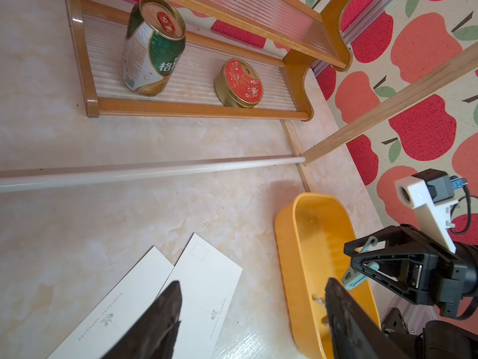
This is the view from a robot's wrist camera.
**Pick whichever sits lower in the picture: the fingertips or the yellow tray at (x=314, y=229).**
The fingertips.

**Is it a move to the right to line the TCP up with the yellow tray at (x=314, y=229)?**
Yes.

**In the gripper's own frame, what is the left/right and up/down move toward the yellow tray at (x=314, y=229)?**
Right by 5.3 inches, down by 8.1 inches.

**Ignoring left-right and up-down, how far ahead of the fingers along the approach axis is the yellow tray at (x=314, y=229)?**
10.8 inches.

